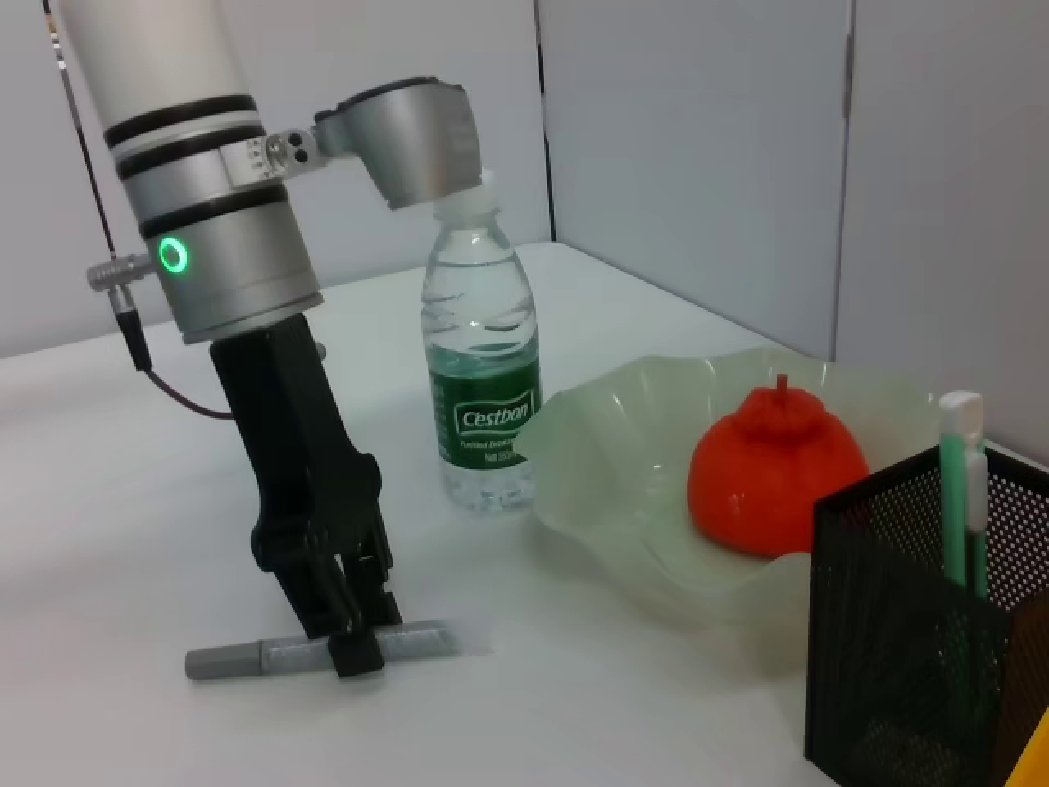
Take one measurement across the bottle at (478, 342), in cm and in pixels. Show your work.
Physical span: about 5.7 cm
Edges: (426, 349), (537, 335)
Span in pixels = sqrt((537 - 426)^2 + (349 - 335)^2) = 112 px
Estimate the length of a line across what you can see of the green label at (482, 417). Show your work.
Physical span: about 5.3 cm
Edges: (436, 424), (535, 411)
Span in pixels = sqrt((535 - 436)^2 + (424 - 411)^2) = 100 px
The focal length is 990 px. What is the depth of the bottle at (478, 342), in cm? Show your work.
Distance = focal length * physical span / span in pixels = 990 * 5.7 / 112 = 50.4 cm
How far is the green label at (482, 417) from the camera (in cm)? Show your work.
Distance = focal length * physical span / span in pixels = 990 * 5.3 / 100 = 52.5 cm
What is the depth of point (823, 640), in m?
0.336
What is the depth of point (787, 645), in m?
0.423
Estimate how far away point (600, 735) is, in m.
0.385
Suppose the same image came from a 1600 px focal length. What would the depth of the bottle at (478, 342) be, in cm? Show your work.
Distance = focal length * physical span / span in pixels = 1600 * 5.7 / 112 = 81.4 cm
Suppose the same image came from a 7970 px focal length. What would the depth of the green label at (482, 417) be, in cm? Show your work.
Distance = focal length * physical span / span in pixels = 7970 * 5.3 / 100 = 422.4 cm
